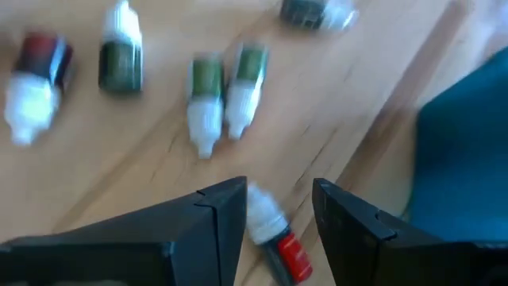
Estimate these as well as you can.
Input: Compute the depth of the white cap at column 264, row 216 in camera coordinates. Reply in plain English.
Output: Estimated at 120 mm.
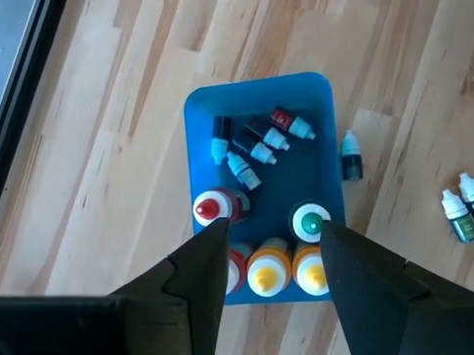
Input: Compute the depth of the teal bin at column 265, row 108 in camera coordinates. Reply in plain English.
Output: Estimated at 320 mm.
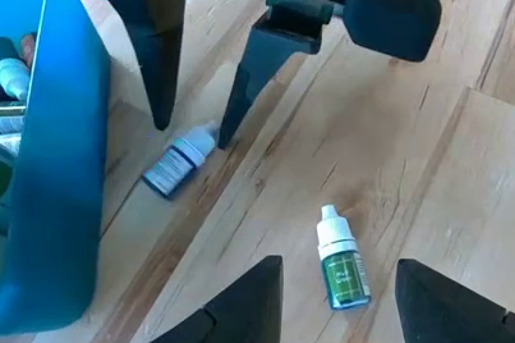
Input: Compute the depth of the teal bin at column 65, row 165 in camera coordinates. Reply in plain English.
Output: Estimated at 183 mm.
